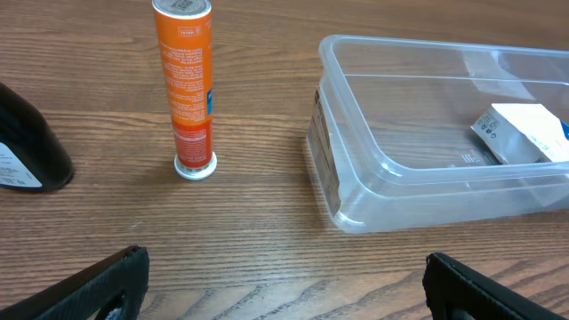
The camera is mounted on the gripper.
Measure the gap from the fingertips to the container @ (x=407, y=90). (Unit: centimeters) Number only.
23.6
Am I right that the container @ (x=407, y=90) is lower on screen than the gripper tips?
no
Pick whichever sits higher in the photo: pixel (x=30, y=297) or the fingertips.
the fingertips
